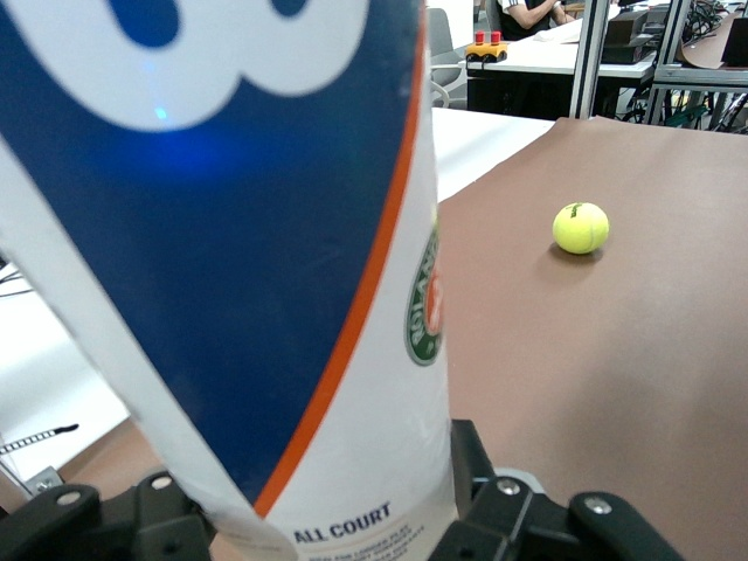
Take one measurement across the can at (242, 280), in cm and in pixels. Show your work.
True span ≈ 6.9 cm
Edges: (29, 280), (438, 280)
Apparent span = 438 − 29 = 409 px
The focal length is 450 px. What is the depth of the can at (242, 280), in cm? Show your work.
Distance from the camera = focal length × true span / apparent span = 450 × 6.9 / 409 = 7.6 cm
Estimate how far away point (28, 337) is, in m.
0.582
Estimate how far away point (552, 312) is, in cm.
52.8
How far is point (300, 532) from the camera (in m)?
0.104
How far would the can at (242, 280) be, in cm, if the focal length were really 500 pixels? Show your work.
Distance from the camera = focal length × true span / apparent span = 500 × 6.9 / 409 = 8.4 cm
